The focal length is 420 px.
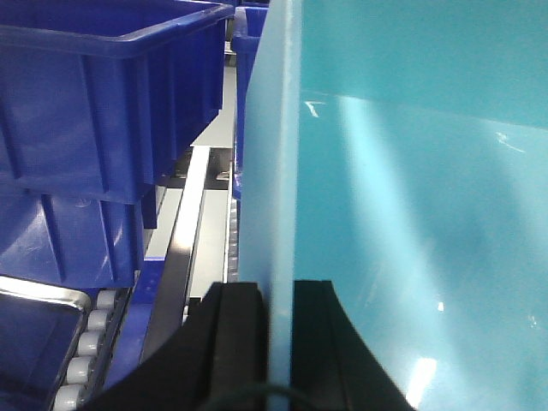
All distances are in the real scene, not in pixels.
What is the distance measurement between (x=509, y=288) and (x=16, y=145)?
42.9 cm

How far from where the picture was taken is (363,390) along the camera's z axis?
0.241ft

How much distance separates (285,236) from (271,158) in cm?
4.1

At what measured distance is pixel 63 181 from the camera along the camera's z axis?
1.446ft

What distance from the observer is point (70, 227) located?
51.1 centimetres

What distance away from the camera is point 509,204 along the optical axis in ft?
0.726

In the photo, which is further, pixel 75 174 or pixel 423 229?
pixel 75 174

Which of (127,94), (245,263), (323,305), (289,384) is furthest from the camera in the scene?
(127,94)

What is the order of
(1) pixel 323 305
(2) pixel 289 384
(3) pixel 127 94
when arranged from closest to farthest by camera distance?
(2) pixel 289 384, (1) pixel 323 305, (3) pixel 127 94

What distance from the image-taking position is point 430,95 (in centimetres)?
22.7

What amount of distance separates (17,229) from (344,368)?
1.736ft

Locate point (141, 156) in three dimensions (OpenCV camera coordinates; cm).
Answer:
(-12.4, -3.1, 43.6)

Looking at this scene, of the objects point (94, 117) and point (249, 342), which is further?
point (94, 117)

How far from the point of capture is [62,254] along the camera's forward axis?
0.535 m

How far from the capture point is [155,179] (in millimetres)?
455

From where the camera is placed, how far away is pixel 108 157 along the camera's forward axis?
41.8cm

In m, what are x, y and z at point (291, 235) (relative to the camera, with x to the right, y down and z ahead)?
(0.007, 0.012, 0.106)

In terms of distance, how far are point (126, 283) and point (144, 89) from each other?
294mm

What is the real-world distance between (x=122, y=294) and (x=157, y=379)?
0.554 m

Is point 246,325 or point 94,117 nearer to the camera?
point 246,325

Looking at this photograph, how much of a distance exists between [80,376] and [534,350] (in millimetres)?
434

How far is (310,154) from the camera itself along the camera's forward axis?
0.730ft

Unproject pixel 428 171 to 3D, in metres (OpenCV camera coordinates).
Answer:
(0.088, -0.008, 0.226)
